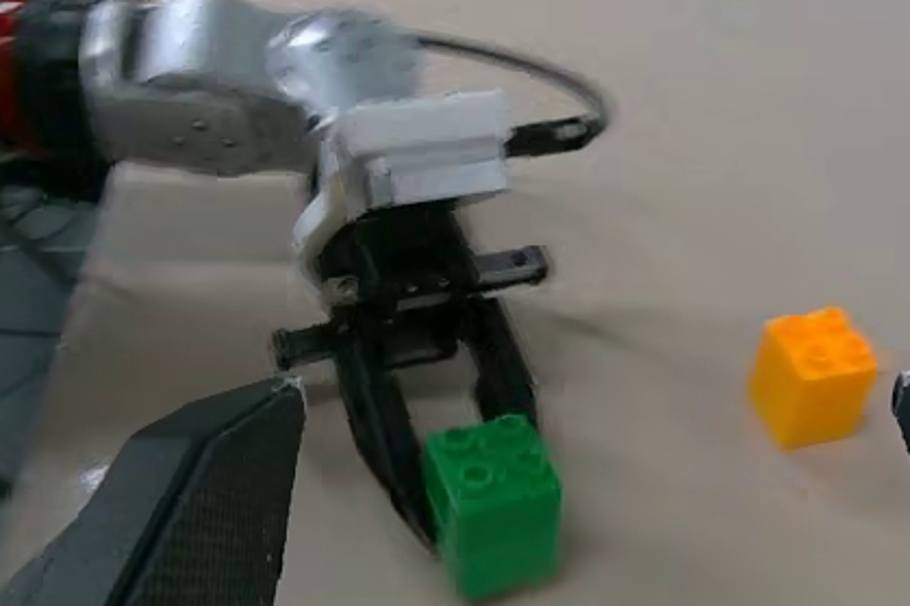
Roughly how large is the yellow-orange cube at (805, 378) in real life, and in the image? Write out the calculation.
Physical span ≈ 4.5 cm
Endpoints: (751, 390), (876, 364)
Span in the image = √((876 - 751)² + (390 - 364)²) = 128 px
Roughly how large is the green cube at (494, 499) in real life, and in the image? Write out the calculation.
Physical span ≈ 5.0 cm
Endpoints: (477, 425), (516, 588)
Span in the image = √((516 - 477)² + (588 - 425)²) = 168 px
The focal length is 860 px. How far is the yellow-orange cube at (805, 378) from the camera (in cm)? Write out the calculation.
Depth = focal length · physical span / span in the image = 860 · 4.5 / 128 = 30.2 cm
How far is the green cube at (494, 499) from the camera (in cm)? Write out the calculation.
Depth = focal length · physical span / span in the image = 860 · 5.0 / 168 = 25.6 cm
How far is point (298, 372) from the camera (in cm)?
31.8
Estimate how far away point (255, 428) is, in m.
0.082
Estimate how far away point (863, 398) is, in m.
0.301
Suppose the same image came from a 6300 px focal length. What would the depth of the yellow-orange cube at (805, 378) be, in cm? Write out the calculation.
Depth = focal length · physical span / span in the image = 6300 · 4.5 / 128 = 221.5 cm
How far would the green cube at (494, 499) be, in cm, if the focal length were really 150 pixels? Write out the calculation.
Depth = focal length · physical span / span in the image = 150 · 5.0 / 168 = 4.5 cm
